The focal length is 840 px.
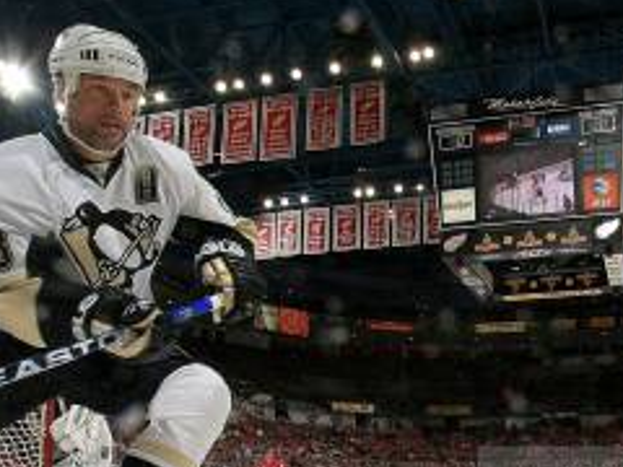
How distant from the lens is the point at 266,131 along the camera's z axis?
41.0 ft

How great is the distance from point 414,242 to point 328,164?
635cm

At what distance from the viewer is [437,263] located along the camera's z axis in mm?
29060

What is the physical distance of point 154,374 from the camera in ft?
7.44

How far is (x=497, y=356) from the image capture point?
3349 cm

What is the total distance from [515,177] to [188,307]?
9.10 meters

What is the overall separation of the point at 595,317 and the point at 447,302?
5511 mm

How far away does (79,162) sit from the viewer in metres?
2.37

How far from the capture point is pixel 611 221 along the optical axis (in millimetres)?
10296

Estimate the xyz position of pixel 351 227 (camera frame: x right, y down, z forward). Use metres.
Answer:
(0.70, -0.07, 14.59)

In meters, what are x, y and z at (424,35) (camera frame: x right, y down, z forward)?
(2.03, -3.48, 15.64)

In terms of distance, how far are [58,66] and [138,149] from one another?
0.31 m

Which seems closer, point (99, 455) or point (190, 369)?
point (190, 369)

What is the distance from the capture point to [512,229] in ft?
35.3

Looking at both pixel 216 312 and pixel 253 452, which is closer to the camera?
pixel 216 312

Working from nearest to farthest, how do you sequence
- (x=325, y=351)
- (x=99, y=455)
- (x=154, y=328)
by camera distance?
(x=154, y=328)
(x=99, y=455)
(x=325, y=351)

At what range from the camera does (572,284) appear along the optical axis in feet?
37.4

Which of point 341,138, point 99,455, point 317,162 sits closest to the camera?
point 99,455

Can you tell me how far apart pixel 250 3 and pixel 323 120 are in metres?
2.64

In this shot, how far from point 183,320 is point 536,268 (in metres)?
9.46

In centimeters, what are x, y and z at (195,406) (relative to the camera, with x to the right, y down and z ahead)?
(-31, 46, 221)

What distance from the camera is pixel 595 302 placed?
3082 cm

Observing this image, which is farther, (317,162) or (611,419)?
(611,419)
